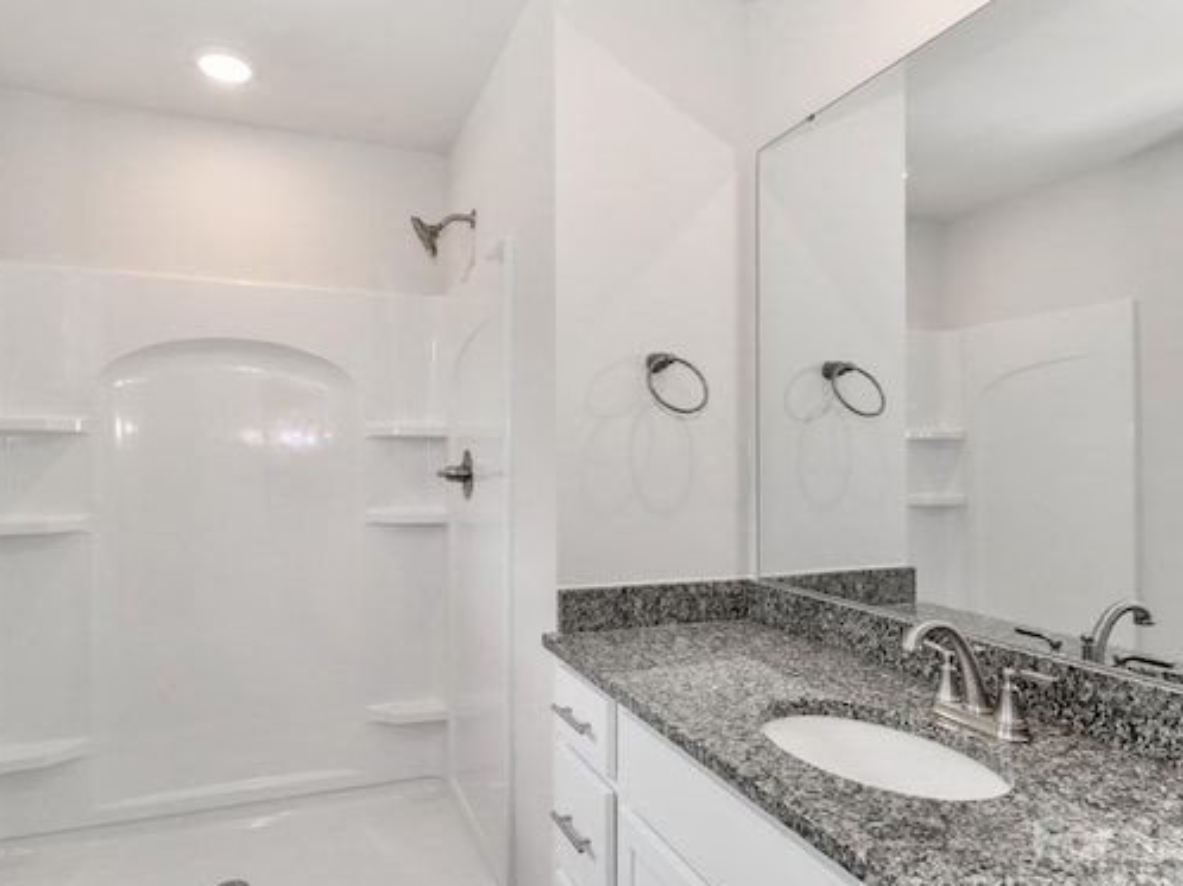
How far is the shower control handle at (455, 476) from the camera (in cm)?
220.4
